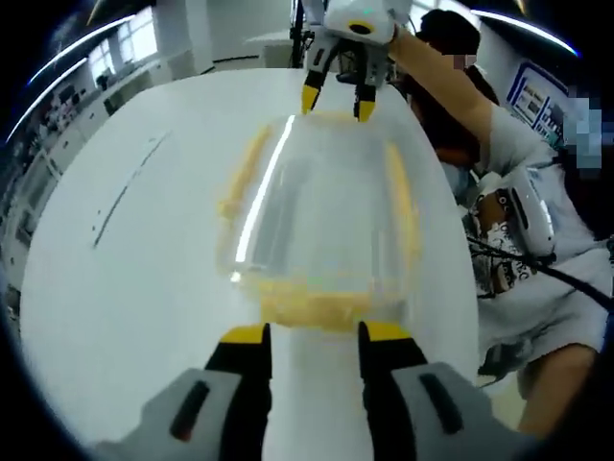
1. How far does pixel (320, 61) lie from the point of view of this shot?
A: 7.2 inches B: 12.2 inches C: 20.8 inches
A: 7.2 inches
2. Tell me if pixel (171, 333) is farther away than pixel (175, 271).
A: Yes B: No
B: No
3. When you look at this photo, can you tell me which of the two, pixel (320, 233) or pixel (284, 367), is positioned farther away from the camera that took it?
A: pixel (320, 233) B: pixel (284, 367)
A: pixel (320, 233)
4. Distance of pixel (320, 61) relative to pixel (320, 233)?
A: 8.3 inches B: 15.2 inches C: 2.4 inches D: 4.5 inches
A: 8.3 inches
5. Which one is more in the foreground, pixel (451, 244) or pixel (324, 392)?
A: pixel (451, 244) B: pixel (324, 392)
B: pixel (324, 392)
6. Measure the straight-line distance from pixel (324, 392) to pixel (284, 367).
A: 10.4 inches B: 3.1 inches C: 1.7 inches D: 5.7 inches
C: 1.7 inches
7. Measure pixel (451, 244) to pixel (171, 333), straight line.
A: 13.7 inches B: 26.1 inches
A: 13.7 inches
